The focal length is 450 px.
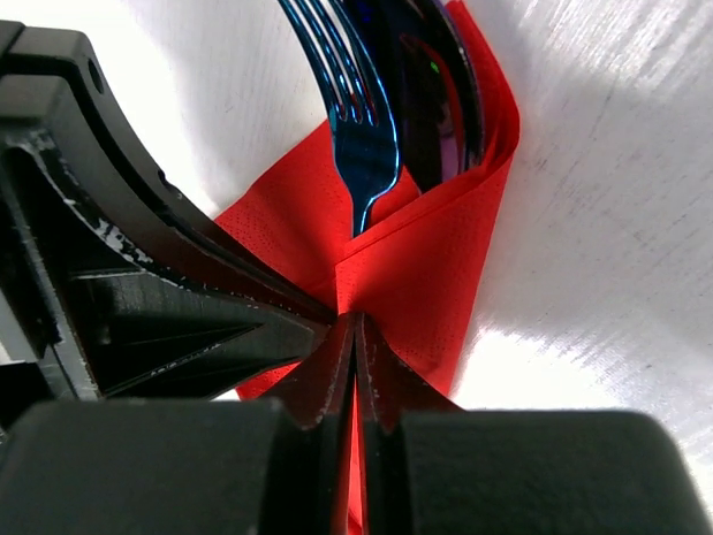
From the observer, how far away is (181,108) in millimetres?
182

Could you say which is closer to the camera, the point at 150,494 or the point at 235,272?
the point at 150,494

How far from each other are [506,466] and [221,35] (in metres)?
0.164

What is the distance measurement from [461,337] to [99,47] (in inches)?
7.60

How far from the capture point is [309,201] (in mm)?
160

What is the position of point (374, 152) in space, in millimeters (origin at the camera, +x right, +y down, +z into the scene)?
(5, -32, 123)

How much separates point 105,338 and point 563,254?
0.122m

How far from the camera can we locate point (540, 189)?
0.344ft

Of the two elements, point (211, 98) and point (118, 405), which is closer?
point (118, 405)

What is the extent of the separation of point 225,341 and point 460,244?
0.251ft

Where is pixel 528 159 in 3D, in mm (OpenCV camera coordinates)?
(40, -25, 103)

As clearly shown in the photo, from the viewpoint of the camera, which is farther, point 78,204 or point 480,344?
point 480,344

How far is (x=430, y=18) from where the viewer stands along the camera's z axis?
9.9 cm

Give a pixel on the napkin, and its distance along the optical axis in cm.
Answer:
[432, 267], 13.3 cm

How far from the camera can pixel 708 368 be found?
0.327 feet

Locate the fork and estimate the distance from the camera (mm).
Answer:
(363,140), 124 mm

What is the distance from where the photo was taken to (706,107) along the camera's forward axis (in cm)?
8.0

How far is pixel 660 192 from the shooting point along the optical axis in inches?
3.55

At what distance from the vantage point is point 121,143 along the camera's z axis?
10.3cm
